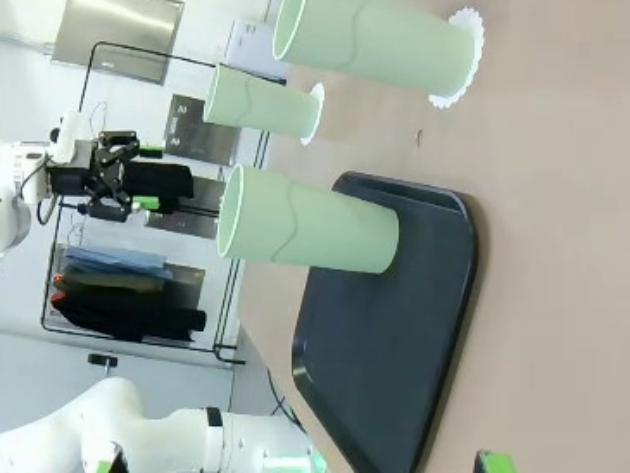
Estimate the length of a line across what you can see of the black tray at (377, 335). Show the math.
Physical span ≈ 26.6 cm
Opposite edges: (343, 453), (416, 185)
Span in the image = √((416 − 343)² + (453 − 185)²) = 278 px
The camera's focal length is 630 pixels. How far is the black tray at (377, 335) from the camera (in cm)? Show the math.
Distance = focal length × physical span / span in the image = 630 × 26.6 / 278 = 60.3 cm
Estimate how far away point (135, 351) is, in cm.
432.5
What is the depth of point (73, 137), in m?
0.86
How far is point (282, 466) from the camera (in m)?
1.02
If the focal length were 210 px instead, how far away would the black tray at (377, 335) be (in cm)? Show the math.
Distance = focal length × physical span / span in the image = 210 × 26.6 / 278 = 20.1 cm
